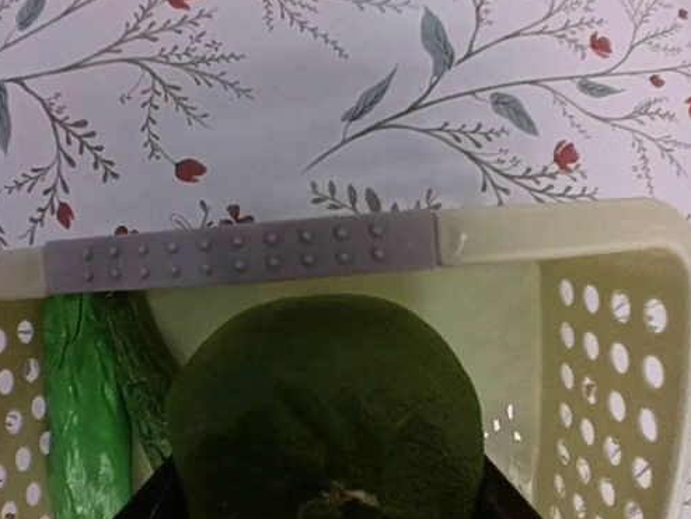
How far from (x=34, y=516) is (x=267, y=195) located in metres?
0.151

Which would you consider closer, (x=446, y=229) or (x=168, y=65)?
(x=446, y=229)

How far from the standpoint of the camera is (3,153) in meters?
0.167

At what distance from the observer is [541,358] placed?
6.70 inches

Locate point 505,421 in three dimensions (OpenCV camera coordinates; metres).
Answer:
(0.062, 0.063, 0.173)

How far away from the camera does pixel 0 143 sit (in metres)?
0.166

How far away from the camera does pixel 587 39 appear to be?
16.7 cm

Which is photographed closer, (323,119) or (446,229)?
(446,229)

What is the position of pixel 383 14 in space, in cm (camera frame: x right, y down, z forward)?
(1.5, -9.3, 16.6)

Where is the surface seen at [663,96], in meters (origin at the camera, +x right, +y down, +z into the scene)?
(0.140, -0.069, 0.169)

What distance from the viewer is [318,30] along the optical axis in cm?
16.6

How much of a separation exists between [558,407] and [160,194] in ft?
0.549

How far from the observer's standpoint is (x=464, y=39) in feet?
0.548

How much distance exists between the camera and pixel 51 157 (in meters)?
0.167

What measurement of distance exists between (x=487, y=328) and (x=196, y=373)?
0.117m

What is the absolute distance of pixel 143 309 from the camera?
0.167 metres

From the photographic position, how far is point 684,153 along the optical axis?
0.171 metres

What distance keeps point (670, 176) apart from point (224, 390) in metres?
0.194

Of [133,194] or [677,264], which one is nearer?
[677,264]

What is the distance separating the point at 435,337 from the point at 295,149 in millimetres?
102

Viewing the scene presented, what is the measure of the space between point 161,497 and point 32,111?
172mm
